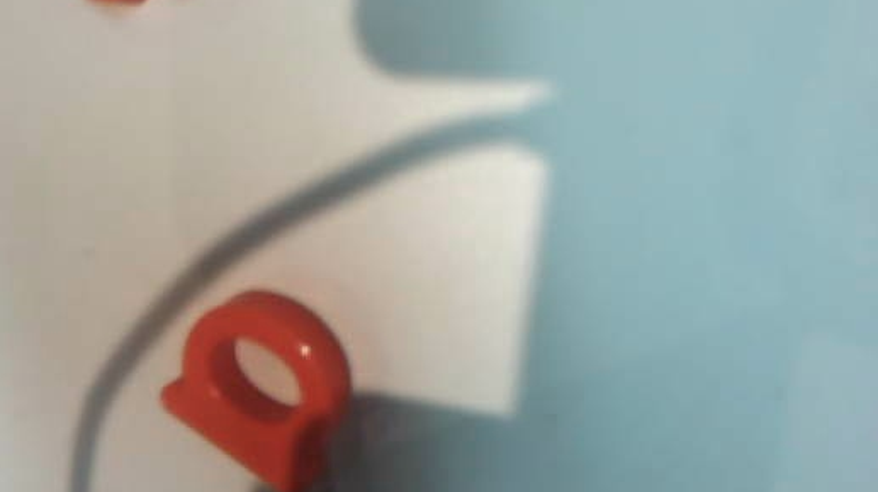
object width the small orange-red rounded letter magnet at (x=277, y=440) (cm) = 2.3
